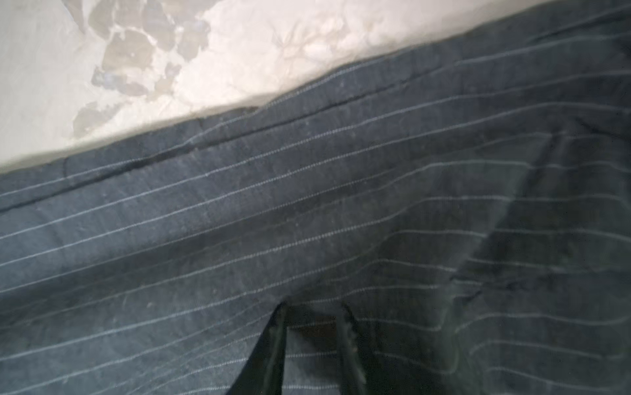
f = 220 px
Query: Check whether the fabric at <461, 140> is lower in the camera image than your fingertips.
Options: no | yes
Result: no
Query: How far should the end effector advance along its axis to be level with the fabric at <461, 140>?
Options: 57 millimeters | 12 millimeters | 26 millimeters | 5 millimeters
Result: 26 millimeters
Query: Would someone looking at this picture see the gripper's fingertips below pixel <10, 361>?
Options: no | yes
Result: no
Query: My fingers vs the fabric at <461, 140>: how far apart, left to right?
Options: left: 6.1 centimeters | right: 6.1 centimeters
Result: right: 6.1 centimeters
